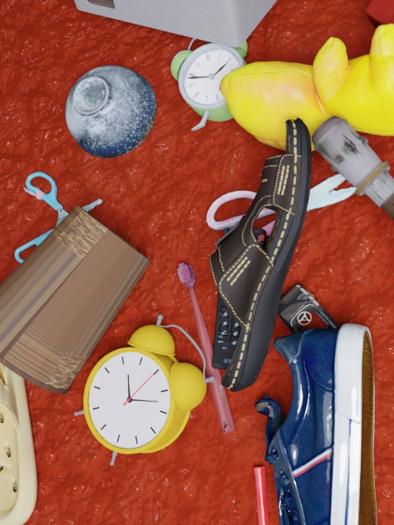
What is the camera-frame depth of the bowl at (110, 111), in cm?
83.2
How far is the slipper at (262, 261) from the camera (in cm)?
67.1
